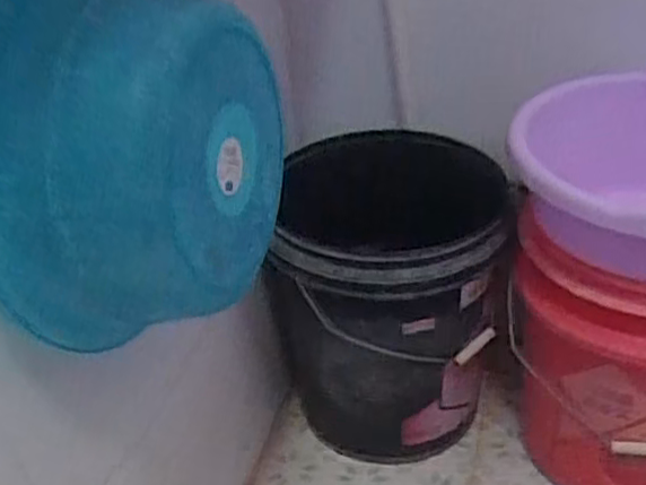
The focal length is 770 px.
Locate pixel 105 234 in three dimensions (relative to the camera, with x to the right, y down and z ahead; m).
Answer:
(-0.134, -0.004, 0.492)

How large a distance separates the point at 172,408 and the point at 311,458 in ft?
0.80

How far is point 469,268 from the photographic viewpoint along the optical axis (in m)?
0.88

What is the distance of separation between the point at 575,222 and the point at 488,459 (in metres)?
0.46

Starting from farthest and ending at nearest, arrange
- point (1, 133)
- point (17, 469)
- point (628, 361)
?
point (628, 361), point (17, 469), point (1, 133)

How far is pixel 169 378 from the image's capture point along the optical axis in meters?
0.99

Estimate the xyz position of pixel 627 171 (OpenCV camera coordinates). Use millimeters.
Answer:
(420, -98, 1039)

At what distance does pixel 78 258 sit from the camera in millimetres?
501

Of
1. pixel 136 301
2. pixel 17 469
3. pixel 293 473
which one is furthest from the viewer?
pixel 293 473

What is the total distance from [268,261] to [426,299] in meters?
0.20

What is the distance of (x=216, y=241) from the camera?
1.855 ft

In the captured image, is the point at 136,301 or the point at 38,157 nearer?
the point at 38,157

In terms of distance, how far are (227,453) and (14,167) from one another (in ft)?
2.13

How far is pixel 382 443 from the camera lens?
107.8cm

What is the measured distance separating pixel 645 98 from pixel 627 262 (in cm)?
30.5

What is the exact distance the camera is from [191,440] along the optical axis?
40.00 inches

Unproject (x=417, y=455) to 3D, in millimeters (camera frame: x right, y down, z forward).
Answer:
(135, 303, 1081)

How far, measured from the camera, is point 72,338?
1.826 ft

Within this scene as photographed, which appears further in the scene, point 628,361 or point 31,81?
point 628,361

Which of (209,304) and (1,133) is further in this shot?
(209,304)

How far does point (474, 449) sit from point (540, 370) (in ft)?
0.83

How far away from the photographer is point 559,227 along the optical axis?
0.81 m

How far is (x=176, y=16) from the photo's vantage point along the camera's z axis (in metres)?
0.52
